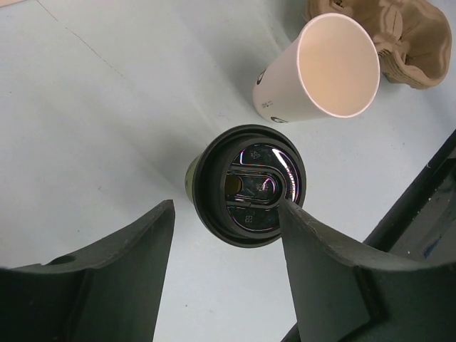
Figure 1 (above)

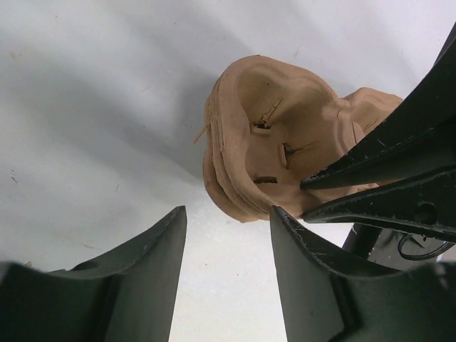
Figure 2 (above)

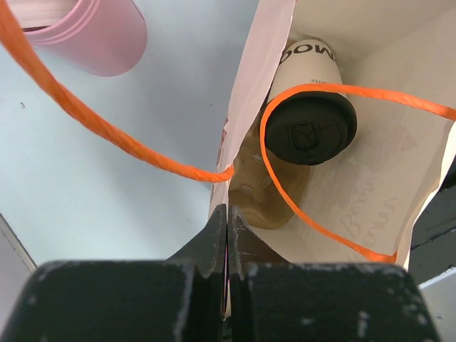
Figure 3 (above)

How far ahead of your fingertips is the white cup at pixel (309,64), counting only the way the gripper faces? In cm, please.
17.5 cm.

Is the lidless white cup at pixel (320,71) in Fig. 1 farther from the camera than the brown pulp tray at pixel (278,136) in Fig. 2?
Yes.

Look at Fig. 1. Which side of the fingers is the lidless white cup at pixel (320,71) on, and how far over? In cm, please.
9.6 cm to the right.

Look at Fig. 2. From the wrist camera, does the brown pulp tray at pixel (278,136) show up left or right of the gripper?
Right.

